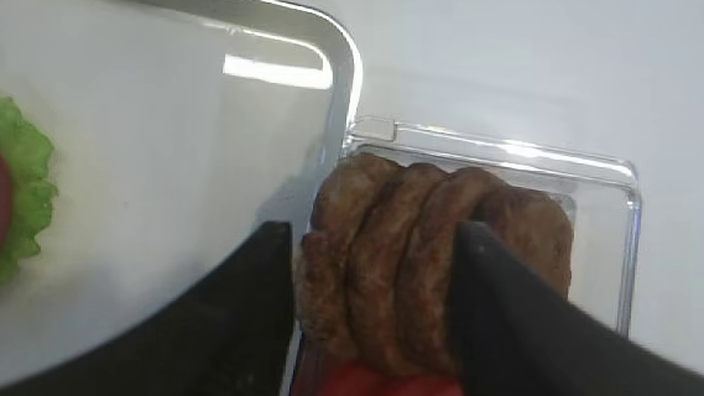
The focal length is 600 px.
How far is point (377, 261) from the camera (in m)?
0.229
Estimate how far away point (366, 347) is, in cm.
23.6
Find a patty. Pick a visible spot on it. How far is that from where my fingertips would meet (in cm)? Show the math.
Where the fingertips would meet: at (374, 267), depth ≈ 12.2 cm
Patty: at (380, 243), depth ≈ 23.1 cm
Forward = object depth - fingertip depth = 23.1 - 12.2 = 10.9 cm
Right of the fingertips ≈ 0.2 cm
Down from the fingertips ≈ 1.3 cm
Total distance = sqrt(forward^2 + right^2 + down^2) = sqrt(10.9^2 + 0.2^2 + 1.3^2) = 11.0 cm
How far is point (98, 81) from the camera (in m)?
0.288
